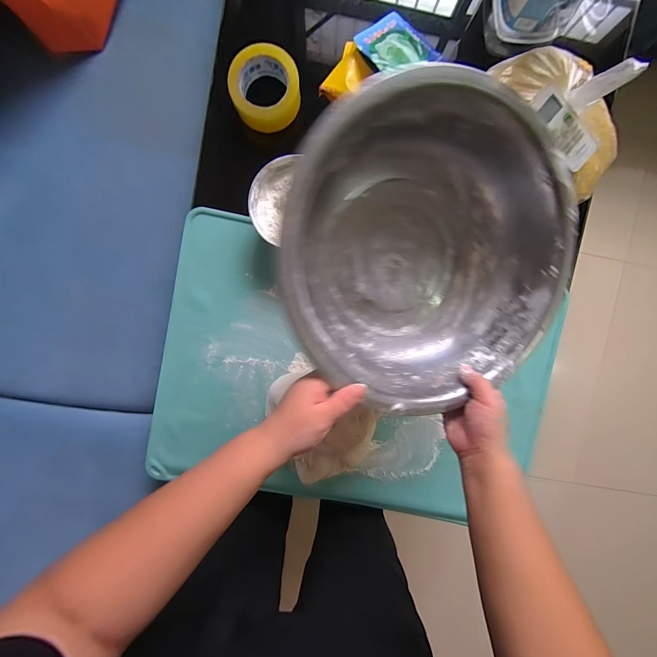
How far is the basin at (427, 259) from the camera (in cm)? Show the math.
Opposite edges: (427, 62), (427, 414)
Real size ≈ 43.1 cm
Size in the image = 414 - 62 = 352 px
Focal length ≈ 300 px
Distance = focal length * real size / size in the image = 300 * 43.1 / 352 = 36.7 cm
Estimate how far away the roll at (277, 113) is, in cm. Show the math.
Opposite edges: (263, 42), (263, 133)
Real size ≈ 14.8 cm
Size in the image = 133 - 42 = 91 px
Distance = focal length * real size / size in the image = 300 * 14.8 / 91 = 48.8 cm
